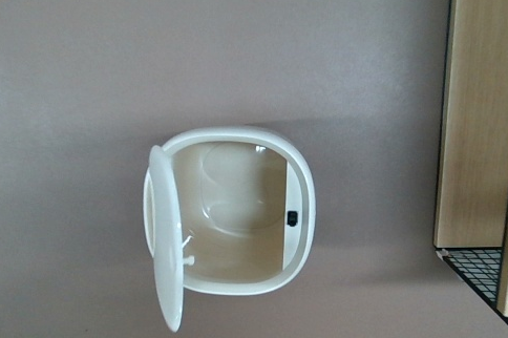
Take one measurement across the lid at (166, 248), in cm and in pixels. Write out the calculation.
Actual span: about 11.8 cm
Endpoints: (163, 151), (169, 327)
Span in the image = sqrt((169 - 163)^2 + (327 - 151)^2) = 176 px
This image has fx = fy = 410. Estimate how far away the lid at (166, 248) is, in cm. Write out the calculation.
Depth = focal length * actual span / span in the image = 410 * 11.8 / 176 = 27.5 cm
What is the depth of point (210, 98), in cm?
41.7
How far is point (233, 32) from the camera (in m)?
0.399
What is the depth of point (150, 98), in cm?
42.1
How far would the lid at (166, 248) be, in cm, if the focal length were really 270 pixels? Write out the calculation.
Depth = focal length * actual span / span in the image = 270 * 11.8 / 176 = 18.1 cm
